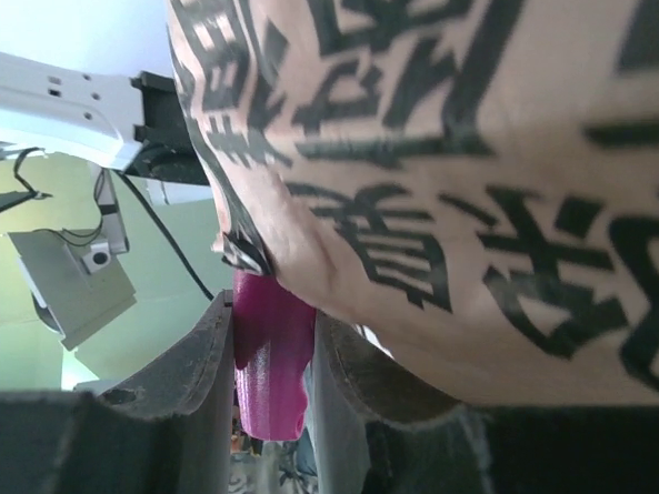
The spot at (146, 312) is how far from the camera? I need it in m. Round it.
1.77 m.

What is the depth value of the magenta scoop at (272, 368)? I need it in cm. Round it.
12 cm.

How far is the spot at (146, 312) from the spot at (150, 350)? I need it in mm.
353 mm.

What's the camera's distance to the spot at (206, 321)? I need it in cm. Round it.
11 cm.

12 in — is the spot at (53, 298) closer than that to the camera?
No.

